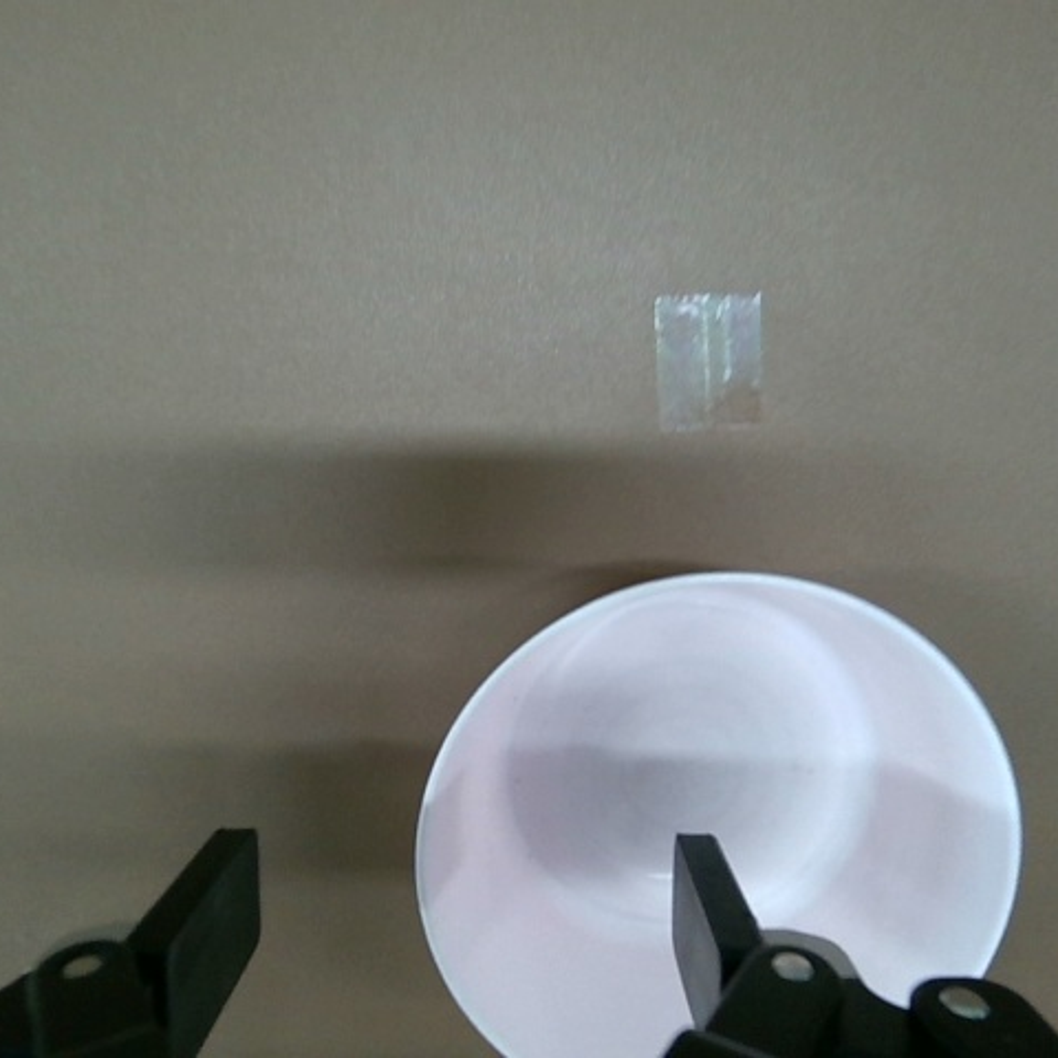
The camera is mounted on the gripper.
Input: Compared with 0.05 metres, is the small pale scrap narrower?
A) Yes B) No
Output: A) Yes
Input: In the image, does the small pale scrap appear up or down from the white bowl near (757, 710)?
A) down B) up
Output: B) up
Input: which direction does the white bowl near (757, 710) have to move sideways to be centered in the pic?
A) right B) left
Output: B) left
